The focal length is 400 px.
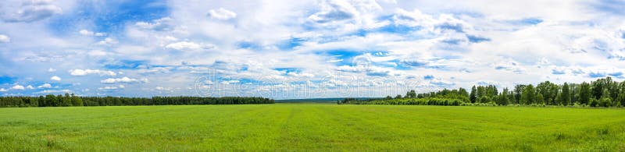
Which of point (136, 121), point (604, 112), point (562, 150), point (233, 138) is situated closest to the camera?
point (562, 150)

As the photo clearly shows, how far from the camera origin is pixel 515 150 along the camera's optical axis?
62.8 feet

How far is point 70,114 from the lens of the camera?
6203 cm

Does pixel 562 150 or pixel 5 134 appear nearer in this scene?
pixel 562 150

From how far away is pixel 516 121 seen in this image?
43375 mm

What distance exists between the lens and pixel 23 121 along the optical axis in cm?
4462

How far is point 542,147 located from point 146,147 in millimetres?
20399

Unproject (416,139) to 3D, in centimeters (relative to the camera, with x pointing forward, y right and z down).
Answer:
(2442, 629, 390)

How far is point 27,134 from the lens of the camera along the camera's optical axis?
28.2 meters

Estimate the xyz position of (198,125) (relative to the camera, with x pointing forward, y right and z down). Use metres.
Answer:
(35.72, -10.11, 4.45)

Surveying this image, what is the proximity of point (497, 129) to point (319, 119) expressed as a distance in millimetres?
19544

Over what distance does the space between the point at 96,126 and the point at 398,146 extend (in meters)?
26.9

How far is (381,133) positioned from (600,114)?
176ft

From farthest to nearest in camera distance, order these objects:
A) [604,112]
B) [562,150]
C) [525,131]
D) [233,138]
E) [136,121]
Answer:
[604,112], [136,121], [525,131], [233,138], [562,150]

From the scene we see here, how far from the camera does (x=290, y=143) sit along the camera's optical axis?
73.8ft

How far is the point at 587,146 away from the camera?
2044 cm

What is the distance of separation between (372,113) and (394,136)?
39809 mm

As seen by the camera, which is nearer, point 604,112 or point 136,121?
point 136,121

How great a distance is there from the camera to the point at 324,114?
62.8 m

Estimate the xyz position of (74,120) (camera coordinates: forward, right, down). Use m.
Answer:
(45.53, -26.97, 5.05)

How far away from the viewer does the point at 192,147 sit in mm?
20938

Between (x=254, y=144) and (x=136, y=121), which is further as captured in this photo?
(x=136, y=121)

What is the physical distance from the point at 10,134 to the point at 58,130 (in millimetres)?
4117
